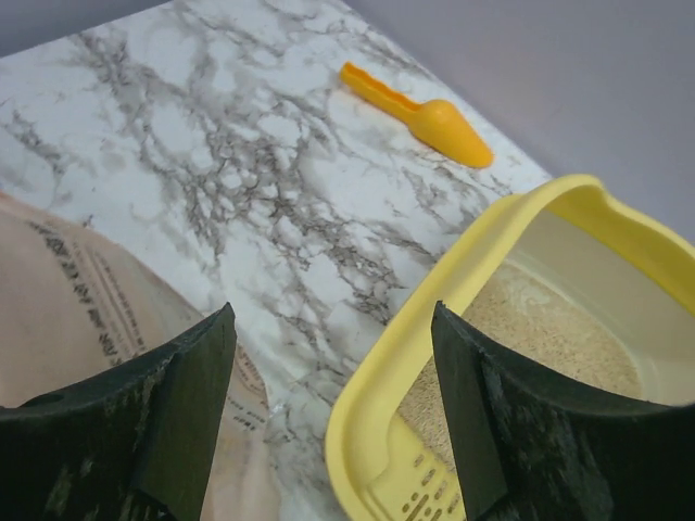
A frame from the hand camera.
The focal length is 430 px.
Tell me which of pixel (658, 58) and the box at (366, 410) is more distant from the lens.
Pixel (658, 58).
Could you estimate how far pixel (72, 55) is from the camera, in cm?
51.2 centimetres.
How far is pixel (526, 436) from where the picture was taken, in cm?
7.1 centimetres.
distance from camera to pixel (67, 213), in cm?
42.3 centimetres.
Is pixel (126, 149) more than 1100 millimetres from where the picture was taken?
No.
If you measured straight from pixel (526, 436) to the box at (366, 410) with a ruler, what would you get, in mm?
241 millimetres.
